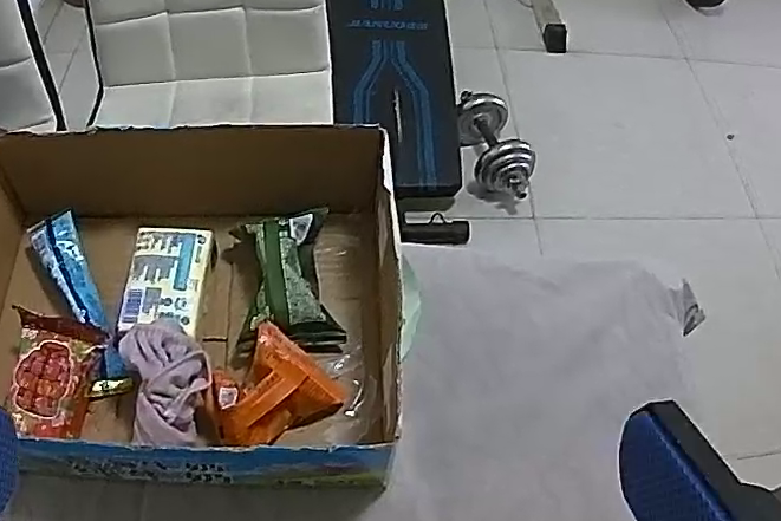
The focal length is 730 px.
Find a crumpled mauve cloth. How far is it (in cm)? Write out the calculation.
Pixel: (164, 382)
Opposite edges: (137, 391), (210, 375)
Apparent span = sqrt((210 - 137)^2 + (391 - 375)^2) = 75 px
Actual span: about 5.1 cm
Distance from the camera = focal length * actual span / apparent span = 730 * 5.1 / 75 = 49.6 cm
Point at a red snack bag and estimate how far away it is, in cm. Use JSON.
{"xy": [49, 376], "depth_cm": 49.1}
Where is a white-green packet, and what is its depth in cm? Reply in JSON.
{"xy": [164, 277], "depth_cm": 53.8}
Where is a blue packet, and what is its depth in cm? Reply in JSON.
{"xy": [71, 264], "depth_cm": 56.2}
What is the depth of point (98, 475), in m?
0.462
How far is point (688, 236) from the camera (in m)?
1.465
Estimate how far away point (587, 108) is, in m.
1.722
